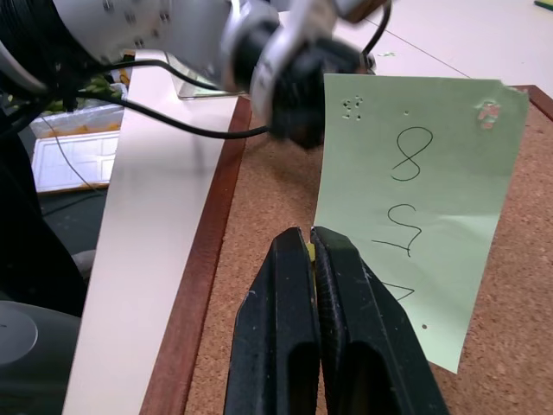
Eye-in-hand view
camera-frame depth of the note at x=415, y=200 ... 0.122 meters
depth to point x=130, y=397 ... 0.145 meters
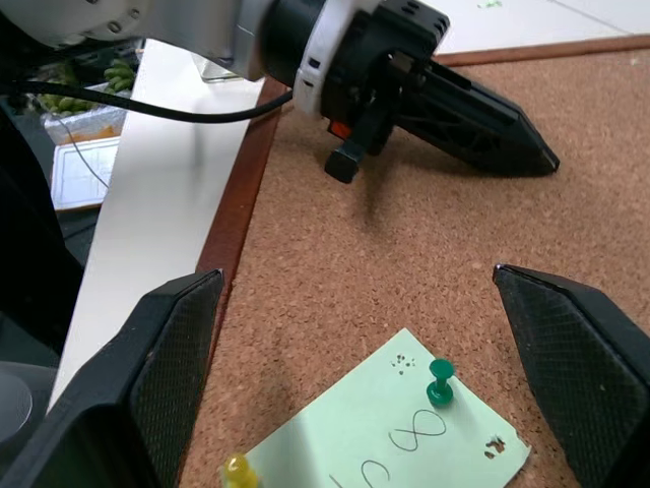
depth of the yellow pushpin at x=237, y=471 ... 0.101 meters
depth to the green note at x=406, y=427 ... 0.114 meters
